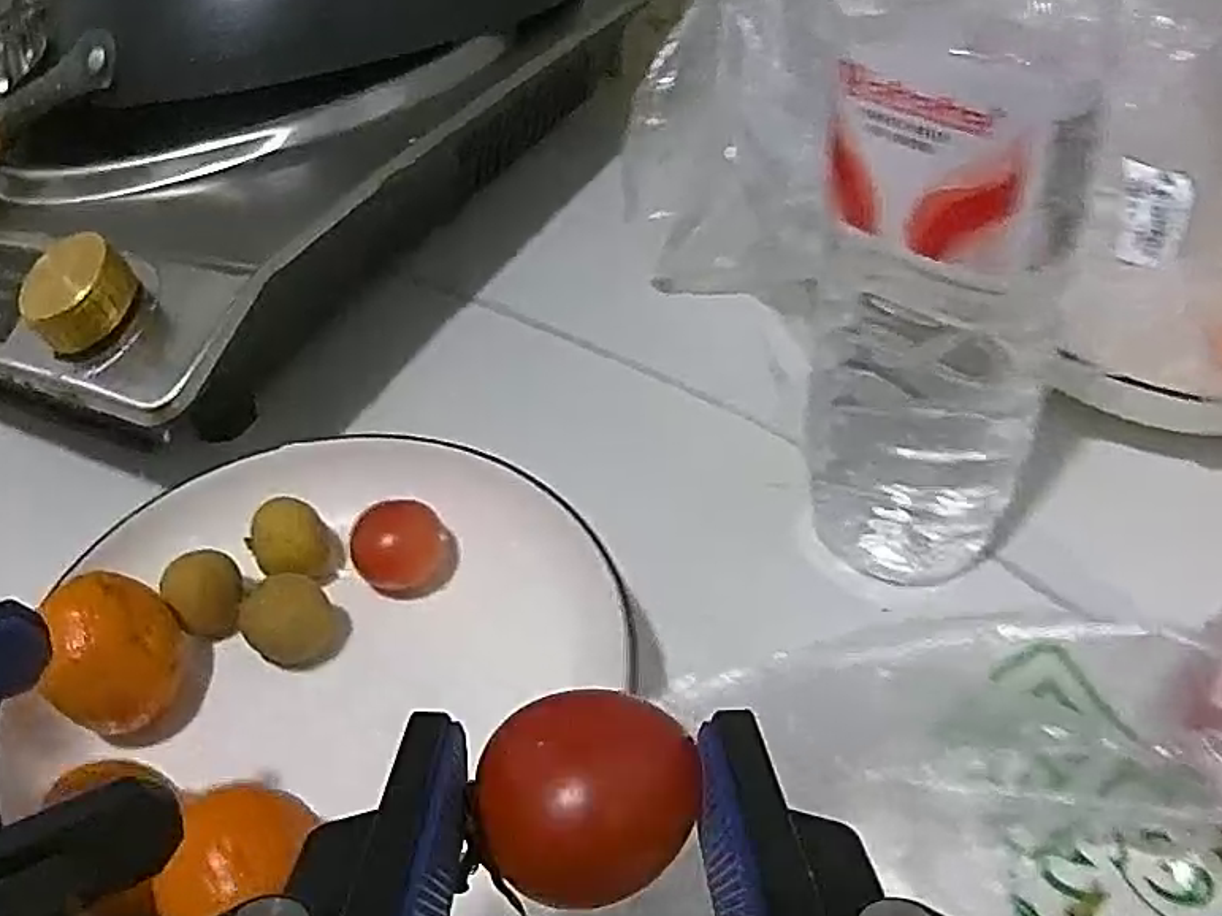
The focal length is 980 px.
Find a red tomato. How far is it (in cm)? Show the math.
Position in the image: (403, 550)
Endpoints: (349, 547), (454, 547)
Size in the image = 454 - 349 = 105 px
Physical size ≈ 3.0 cm
Distance = focal length * physical size / size in the image = 980 * 3.0 / 105 = 28.0 cm
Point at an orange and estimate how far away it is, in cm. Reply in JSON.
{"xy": [113, 636], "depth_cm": 23.2}
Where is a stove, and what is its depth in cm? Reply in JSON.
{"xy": [138, 263], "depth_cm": 30.9}
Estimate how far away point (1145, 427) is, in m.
0.32
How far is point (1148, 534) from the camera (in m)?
0.28
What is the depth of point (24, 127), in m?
0.38
